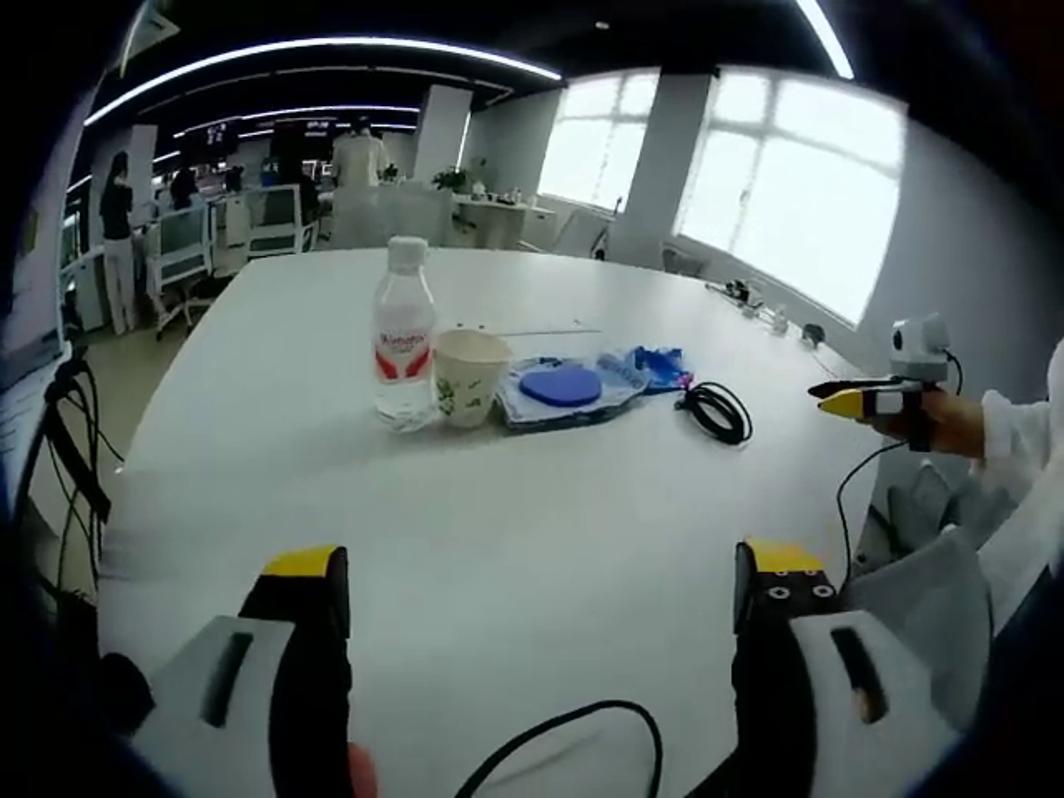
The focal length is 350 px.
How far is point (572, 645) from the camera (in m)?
0.184
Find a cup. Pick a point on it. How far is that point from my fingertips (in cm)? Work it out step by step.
Where the fingertips would meet: pixel (535, 531), depth ≈ 12.4 cm
Cup: pixel (469, 376), depth ≈ 30.1 cm
Ahead = object depth − fingertip depth = 30.1 − 12.4 = 17.7 cm
Right of the fingertips ≈ -6.1 cm
Down from the fingertips ≈ -6.7 cm
Straight-line distance = √(ahead² + right² + down²) = √(17.7² + (-6.1)² + (-6.7)²) = 19.9 cm
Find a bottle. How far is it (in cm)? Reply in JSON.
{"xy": [403, 328], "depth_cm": 25.3}
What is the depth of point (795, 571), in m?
0.074
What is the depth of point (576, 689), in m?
0.158
